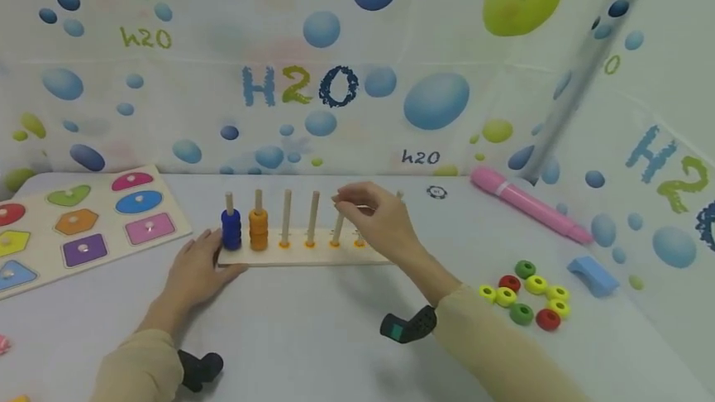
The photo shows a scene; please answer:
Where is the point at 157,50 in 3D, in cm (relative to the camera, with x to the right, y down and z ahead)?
(-31.4, -26.2, 56.8)

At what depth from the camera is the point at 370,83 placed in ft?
2.21

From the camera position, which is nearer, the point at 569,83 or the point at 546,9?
the point at 546,9

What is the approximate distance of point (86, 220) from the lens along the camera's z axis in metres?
0.60

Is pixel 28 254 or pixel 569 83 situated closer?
pixel 28 254

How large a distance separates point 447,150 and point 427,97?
150mm

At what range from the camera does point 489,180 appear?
821mm

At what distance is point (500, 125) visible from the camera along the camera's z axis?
789 millimetres

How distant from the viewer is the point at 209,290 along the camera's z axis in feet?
1.76

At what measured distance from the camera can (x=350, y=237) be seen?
674 millimetres

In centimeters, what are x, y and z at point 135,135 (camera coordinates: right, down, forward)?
(-40.5, -13.1, 67.1)

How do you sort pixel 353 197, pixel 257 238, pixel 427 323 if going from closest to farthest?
1. pixel 427 323
2. pixel 353 197
3. pixel 257 238

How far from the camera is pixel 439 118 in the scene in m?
0.76

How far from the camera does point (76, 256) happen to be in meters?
0.55

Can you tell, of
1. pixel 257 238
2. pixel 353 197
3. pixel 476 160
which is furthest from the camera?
pixel 476 160

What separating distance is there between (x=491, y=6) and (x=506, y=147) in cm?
32.0

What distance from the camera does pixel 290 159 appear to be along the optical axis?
777mm

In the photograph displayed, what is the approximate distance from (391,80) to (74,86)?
523 millimetres

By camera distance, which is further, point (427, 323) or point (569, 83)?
point (569, 83)

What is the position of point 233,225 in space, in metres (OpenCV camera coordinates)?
(-0.183, 0.041, 0.576)

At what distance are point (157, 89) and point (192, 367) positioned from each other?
1.547ft

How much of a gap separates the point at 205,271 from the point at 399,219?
275mm

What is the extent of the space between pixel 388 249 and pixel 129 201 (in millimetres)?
469
